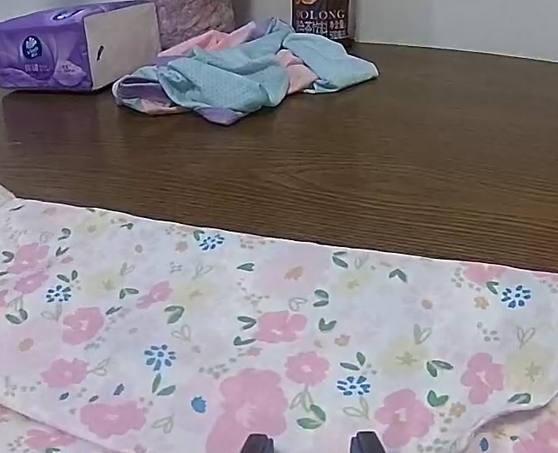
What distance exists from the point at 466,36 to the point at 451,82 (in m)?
0.15

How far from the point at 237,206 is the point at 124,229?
0.239 ft

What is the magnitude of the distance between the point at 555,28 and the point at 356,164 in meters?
0.36

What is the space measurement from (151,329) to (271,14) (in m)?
0.56

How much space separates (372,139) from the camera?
39.2 centimetres

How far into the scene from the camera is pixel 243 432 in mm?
173

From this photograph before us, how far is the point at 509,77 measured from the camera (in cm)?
52.0

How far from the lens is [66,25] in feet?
1.65

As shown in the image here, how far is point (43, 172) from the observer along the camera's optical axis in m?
0.38

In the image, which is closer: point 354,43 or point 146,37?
point 146,37

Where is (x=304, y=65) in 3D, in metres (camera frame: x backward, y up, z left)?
(-0.490, 0.126, -0.019)

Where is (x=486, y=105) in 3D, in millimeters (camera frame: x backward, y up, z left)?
(-447, 92, -150)

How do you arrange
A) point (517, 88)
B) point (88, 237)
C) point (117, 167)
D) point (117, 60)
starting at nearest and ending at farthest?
1. point (88, 237)
2. point (117, 167)
3. point (517, 88)
4. point (117, 60)

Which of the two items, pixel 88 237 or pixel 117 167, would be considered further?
pixel 117 167

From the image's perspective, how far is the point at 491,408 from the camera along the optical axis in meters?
0.17

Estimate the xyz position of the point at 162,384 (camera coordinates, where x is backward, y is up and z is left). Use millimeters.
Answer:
(-191, -48, 37)

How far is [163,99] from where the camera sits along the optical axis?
45.6 cm

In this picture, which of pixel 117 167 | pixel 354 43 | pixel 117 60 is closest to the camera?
pixel 117 167

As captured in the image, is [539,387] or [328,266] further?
[328,266]

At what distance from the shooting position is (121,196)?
0.34 meters

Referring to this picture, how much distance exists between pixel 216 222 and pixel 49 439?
0.15 meters

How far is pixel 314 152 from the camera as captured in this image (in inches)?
14.74

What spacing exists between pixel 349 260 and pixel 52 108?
372 mm
